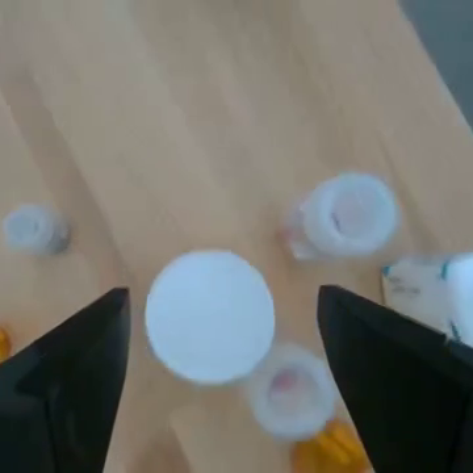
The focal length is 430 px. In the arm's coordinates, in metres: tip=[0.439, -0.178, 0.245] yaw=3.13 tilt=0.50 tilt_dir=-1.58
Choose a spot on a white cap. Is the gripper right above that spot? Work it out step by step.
White cap: pixel (209, 315)
Spot straight below the gripper: (221, 306)
Gap right in the image ~ -0.004 m
Gap up in the image ~ -0.003 m
Image right, in the arm's axes = (cos(yaw), sin(yaw)) = (cos(3.13), sin(3.13)) = (-1.000, 0.012)
Image up, in the arm's axes = (-sin(yaw), cos(yaw)) = (-0.012, -1.000)
Move = gap right * image right + gap up * image up = -0.004 * (-1.000, 0.012) + (-0.003) * (-0.012, -1.000) = (0.004, 0.003) m
Goal = tip + move = (0.439, -0.178) + (0.004, 0.003) = (0.443, -0.175) m
Distance to move = sqrt(0.004**2 + 0.003**2) = 0.005 m
Lined up (within 0.02 m)? 0.005 < 0.02, so yes
